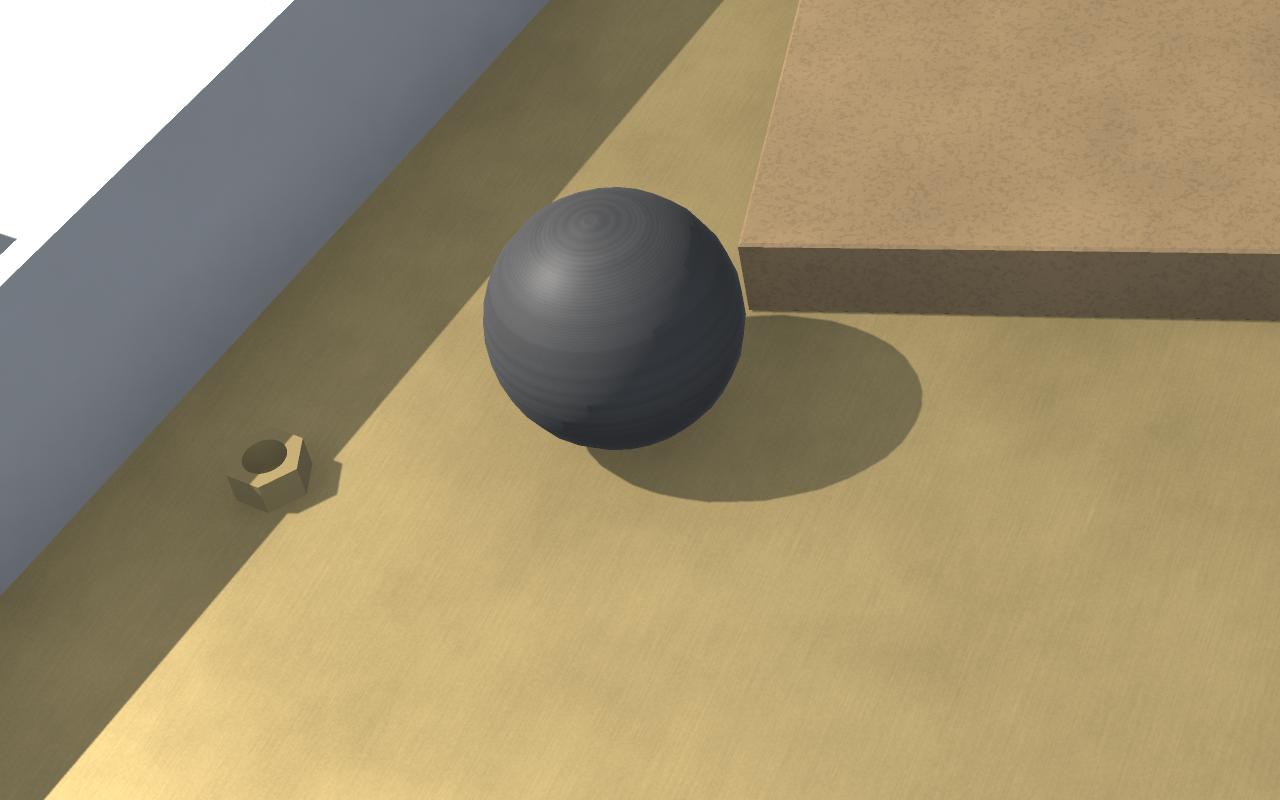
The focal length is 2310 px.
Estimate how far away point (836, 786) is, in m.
0.519
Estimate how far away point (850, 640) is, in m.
0.547
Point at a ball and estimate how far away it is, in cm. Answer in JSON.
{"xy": [614, 318], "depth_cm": 55.6}
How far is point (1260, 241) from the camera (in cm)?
58.3
